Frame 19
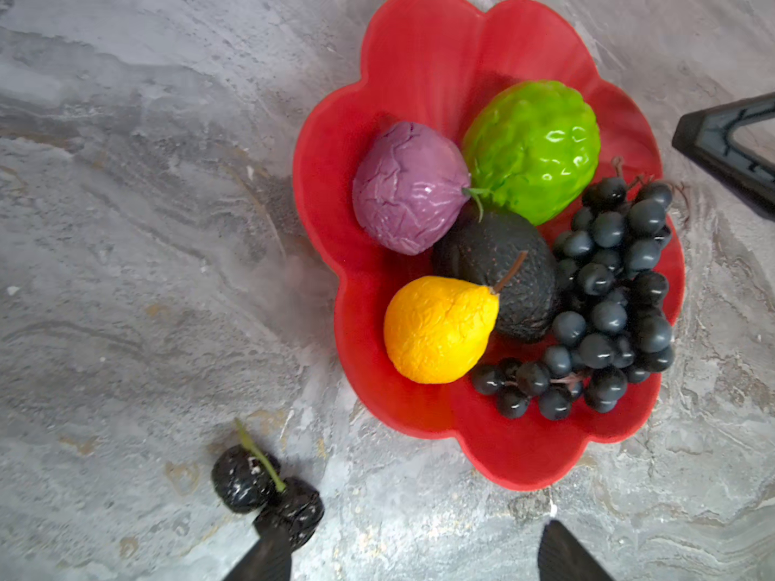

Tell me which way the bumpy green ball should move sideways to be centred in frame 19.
left
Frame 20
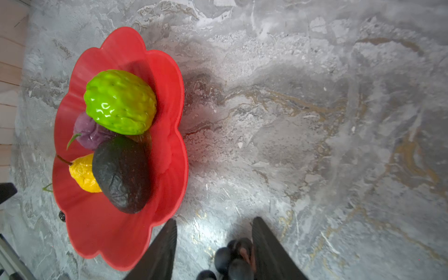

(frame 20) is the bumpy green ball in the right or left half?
left
